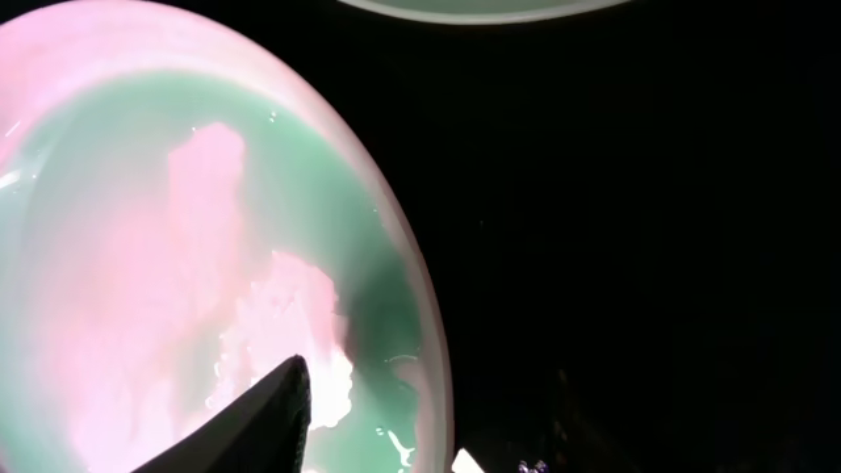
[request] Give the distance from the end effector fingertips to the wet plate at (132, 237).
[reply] 97 mm
